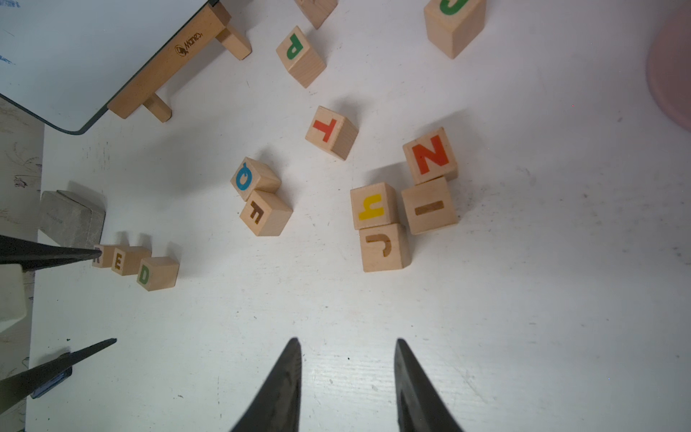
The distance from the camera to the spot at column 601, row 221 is 14.6 centimeters.
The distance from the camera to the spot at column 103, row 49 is 26.5 centimeters.
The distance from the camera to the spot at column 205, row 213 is 29.8 centimeters.
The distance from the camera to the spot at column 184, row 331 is 29.8 centimeters.
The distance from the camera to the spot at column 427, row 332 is 18.2 centimeters.
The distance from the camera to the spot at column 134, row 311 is 34.6 centimeters.
